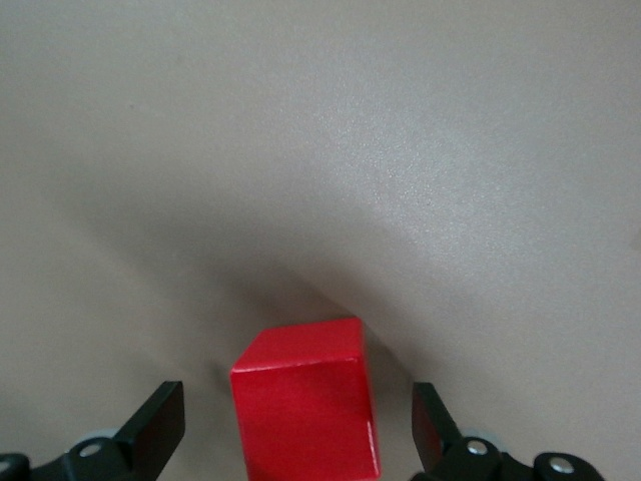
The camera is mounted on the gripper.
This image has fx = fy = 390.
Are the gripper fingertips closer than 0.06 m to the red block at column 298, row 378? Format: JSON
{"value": true}
